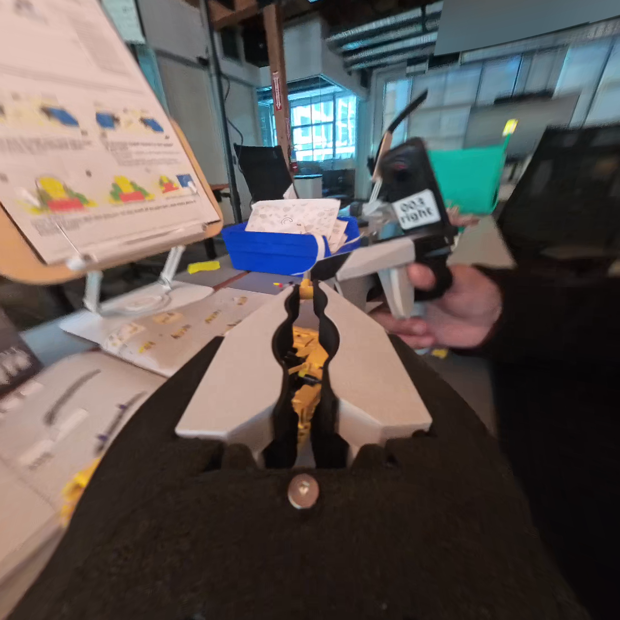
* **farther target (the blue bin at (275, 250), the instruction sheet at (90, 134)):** The blue bin
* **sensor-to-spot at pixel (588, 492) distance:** 17.6 centimeters
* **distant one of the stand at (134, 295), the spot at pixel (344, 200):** The spot at pixel (344, 200)
